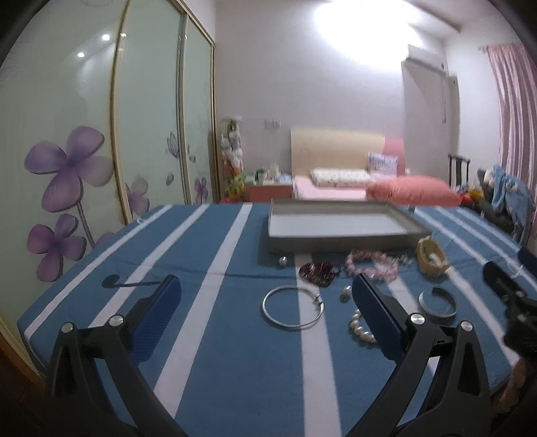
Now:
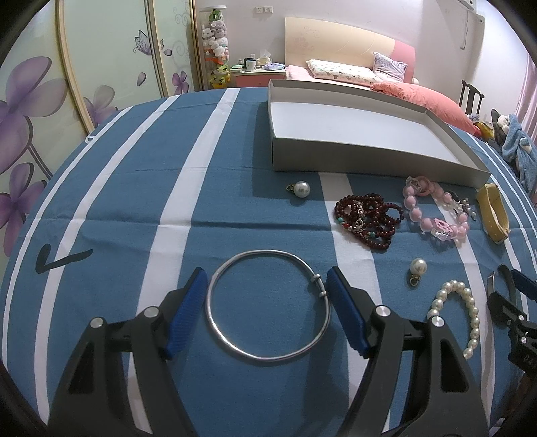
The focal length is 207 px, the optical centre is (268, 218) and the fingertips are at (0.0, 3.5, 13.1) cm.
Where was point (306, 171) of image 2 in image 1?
[287, 253]
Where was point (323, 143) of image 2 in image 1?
[298, 238]
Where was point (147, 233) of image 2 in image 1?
[199, 277]
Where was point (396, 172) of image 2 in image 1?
[347, 248]
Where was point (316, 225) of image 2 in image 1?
[288, 276]
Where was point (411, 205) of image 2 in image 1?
[348, 264]
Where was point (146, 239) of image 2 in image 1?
[198, 279]
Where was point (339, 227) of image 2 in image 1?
[301, 277]
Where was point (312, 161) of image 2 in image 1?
[290, 248]
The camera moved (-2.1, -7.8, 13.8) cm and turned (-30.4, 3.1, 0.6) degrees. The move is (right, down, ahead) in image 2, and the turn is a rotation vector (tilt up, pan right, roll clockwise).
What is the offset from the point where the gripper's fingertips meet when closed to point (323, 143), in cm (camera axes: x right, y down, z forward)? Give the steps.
Match in image 1: (298, 238)
Lens distortion: too large to triangulate
Depth by eye ≈ 15.4 cm
Right of the camera ≈ 4.5 cm
Down from the camera ≈ -6.1 cm
From the fingertips = (right, down, depth) - fingertips = (4.5, -6.1, 15.4) - (0.0, 3.5, 13.1) = (4.5, -9.6, 2.3) cm
If I closed now, would that point be between the fingertips? no
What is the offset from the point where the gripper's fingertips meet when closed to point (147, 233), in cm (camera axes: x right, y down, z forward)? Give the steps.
Match in image 1: (199, 277)
Lens distortion: too large to triangulate
Depth by eye ≈ 14.1 cm
Right of the camera ≈ -9.4 cm
Down from the camera ≈ 1.2 cm
From the fingertips = (right, down, depth) - fingertips = (-9.4, 1.2, 14.1) - (0.0, 3.5, 13.1) = (-9.4, -2.3, 1.0) cm
If I closed now, would that point be between the fingertips? no
